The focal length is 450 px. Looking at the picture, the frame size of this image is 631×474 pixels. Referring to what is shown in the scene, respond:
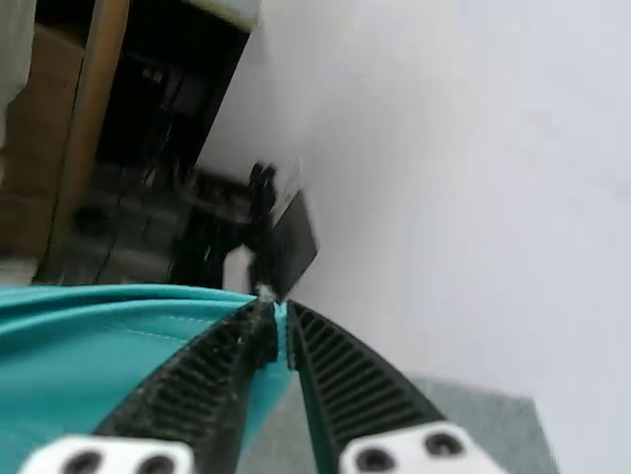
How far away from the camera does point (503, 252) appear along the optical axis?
534mm

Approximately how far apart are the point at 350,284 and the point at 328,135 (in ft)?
1.317

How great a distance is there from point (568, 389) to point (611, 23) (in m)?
0.387

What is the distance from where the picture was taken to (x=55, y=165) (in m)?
1.018

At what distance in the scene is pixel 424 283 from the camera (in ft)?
2.096

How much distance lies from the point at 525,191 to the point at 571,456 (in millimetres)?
279

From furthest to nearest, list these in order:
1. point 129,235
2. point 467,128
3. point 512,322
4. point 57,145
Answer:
point 129,235 > point 57,145 > point 467,128 > point 512,322

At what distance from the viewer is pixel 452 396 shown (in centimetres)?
41.4

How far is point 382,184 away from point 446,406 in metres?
0.463

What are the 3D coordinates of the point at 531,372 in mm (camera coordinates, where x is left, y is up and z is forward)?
(-228, -146, 463)

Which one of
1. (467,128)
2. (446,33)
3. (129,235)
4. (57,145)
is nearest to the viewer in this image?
(467,128)

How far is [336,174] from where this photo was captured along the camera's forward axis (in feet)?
3.159

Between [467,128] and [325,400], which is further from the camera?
[467,128]

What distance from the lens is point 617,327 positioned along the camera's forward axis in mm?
406

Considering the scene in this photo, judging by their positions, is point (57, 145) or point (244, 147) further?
point (244, 147)

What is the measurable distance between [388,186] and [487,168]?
211 millimetres

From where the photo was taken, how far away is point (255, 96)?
126.9cm

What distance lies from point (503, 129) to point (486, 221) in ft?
0.401

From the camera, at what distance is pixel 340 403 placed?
0.289ft

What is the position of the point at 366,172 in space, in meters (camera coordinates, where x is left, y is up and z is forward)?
(-0.108, 0.112, 0.857)

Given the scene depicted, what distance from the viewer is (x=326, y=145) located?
1045 mm

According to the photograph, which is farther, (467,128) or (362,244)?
(362,244)

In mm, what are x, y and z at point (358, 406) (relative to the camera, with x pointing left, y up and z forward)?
(-9, -34, 87)
